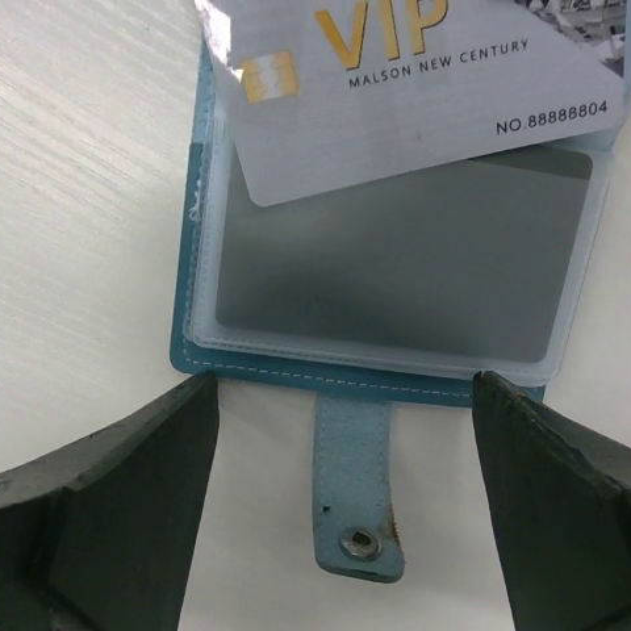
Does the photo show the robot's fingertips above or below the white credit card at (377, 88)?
In the photo, the robot's fingertips are below the white credit card at (377, 88).
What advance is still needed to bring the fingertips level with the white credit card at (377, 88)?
I'd say 38 millimetres.
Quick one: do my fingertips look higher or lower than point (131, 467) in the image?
In the image, the fingertips appear higher than point (131, 467).
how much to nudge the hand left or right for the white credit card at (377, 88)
8 millimetres right, roughly.
